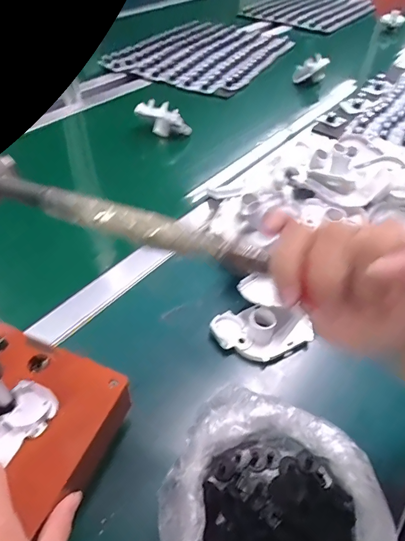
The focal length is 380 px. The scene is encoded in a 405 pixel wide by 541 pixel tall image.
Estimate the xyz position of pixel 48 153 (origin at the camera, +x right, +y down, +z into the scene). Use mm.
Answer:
(-369, -280, 918)

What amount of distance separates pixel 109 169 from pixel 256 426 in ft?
2.648

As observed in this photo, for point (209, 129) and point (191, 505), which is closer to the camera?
point (191, 505)

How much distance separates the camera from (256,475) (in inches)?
13.08

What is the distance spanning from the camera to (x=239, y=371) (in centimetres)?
42.1

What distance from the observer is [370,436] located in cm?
38.4

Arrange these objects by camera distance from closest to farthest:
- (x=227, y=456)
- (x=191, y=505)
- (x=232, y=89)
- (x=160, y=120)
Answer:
1. (x=191, y=505)
2. (x=227, y=456)
3. (x=160, y=120)
4. (x=232, y=89)

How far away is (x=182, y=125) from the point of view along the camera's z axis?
2.303 feet

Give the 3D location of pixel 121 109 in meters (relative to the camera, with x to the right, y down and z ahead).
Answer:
(-0.186, -0.371, 0.884)

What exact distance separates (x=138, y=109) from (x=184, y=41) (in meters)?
0.423

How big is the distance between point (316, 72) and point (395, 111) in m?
0.209

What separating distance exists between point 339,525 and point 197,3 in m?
1.483

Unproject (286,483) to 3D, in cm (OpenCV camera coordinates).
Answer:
(7.2, 18.0, 32.5)

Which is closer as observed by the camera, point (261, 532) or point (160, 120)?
point (261, 532)

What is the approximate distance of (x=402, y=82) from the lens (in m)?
0.883

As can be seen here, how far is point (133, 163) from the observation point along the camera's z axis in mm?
980

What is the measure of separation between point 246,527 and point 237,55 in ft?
3.286

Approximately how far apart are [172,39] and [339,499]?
1.068 m

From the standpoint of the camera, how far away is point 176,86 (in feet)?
2.834

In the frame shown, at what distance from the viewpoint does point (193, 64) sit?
910 millimetres

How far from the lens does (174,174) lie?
100.2cm

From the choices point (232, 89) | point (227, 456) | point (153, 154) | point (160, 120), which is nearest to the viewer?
point (227, 456)
